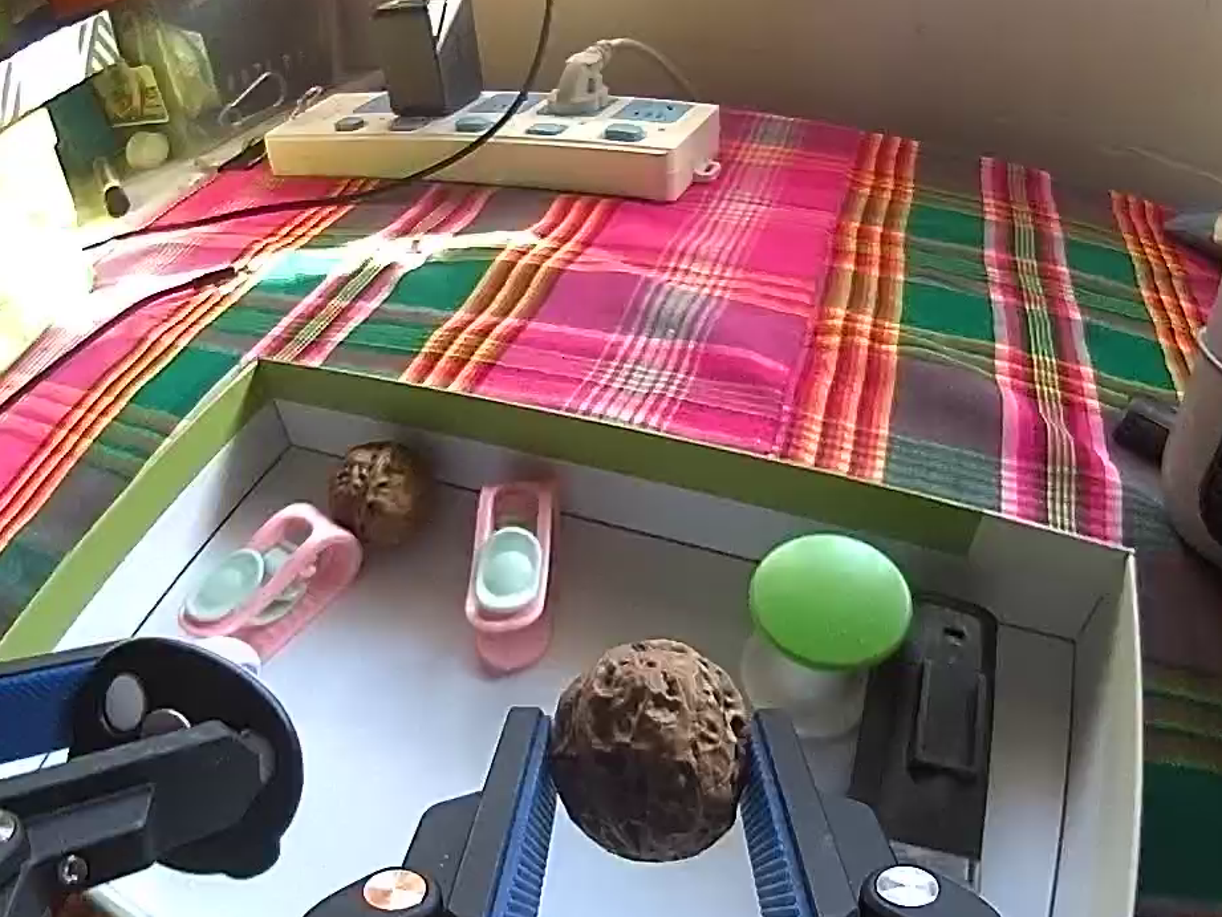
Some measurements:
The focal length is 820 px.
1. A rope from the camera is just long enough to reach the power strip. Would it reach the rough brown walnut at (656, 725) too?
Yes.
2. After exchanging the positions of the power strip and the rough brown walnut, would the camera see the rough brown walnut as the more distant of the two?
Yes.
